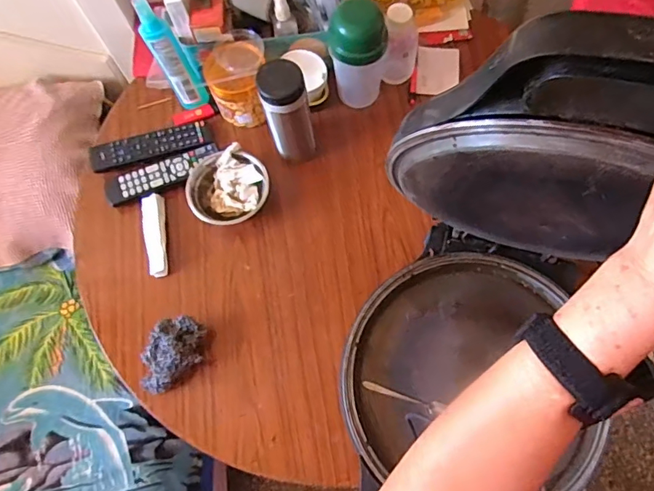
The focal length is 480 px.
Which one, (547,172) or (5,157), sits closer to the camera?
(547,172)

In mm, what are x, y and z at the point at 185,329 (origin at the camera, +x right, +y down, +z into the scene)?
(-192, 117, 669)

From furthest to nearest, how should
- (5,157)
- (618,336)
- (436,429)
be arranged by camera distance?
(5,157), (436,429), (618,336)

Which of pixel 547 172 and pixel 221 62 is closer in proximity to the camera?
pixel 547 172

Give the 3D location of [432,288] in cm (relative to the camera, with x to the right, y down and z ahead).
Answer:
(15.2, 6.1, 66.6)

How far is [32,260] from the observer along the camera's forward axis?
988 mm

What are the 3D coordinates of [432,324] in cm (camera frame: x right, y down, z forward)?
(14.6, 10.9, 64.1)

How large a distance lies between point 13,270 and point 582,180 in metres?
1.063

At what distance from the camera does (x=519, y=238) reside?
22.22 inches

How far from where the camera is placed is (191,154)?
2.602 feet

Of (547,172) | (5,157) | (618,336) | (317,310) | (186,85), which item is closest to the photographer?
(618,336)

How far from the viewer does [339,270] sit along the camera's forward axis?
72.8 centimetres

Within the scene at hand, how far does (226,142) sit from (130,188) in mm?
165

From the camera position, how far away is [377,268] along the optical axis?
2.382 feet

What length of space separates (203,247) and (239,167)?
13.6cm

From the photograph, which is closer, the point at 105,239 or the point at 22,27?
the point at 105,239

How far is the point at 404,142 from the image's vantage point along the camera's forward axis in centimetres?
43.1

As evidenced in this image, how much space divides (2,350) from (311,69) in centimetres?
80.1

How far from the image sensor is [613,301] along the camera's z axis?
0.257 meters

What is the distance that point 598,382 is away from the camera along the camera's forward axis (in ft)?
0.856

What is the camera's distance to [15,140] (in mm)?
923

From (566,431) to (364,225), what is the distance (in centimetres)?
50.9

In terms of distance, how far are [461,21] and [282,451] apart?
0.777m
